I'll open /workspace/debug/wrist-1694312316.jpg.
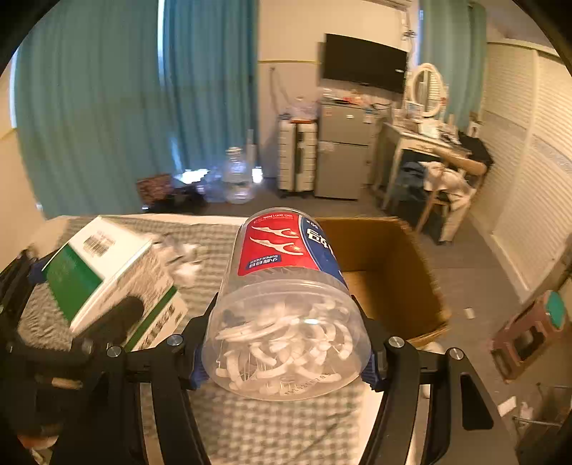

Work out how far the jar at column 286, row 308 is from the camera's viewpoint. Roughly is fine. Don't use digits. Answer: seven centimetres
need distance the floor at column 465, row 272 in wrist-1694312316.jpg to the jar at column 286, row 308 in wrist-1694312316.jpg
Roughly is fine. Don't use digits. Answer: one hundred seventy-six centimetres
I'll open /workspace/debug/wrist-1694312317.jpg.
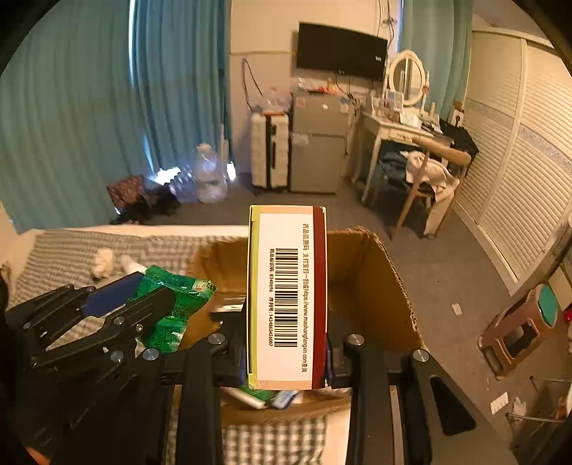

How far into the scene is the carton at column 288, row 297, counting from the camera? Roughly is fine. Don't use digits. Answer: eight centimetres
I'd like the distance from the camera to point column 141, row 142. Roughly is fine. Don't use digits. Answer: one hundred sixty-eight centimetres
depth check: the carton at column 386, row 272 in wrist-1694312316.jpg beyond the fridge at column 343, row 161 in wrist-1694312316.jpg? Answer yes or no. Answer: no
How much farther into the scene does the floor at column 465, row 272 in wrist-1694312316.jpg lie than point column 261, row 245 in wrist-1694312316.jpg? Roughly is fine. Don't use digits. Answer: one hundred twelve centimetres
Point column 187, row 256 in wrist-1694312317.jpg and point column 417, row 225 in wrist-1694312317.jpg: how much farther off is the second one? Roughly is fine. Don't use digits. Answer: one hundred ten centimetres
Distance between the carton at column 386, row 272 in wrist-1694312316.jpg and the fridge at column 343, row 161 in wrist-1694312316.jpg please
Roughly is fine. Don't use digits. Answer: one hundred thirty-eight centimetres
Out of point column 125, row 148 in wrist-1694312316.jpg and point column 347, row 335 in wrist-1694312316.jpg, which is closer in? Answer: point column 347, row 335 in wrist-1694312316.jpg
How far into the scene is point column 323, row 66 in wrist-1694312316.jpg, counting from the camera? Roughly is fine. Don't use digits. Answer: one hundred thirty-eight centimetres
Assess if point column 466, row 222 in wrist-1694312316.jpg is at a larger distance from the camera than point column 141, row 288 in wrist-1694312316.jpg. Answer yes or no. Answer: yes
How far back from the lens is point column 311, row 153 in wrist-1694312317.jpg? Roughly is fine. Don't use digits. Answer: one hundred fifty-four centimetres
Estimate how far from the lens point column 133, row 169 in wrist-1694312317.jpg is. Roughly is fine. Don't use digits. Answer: one hundred sixty-seven centimetres
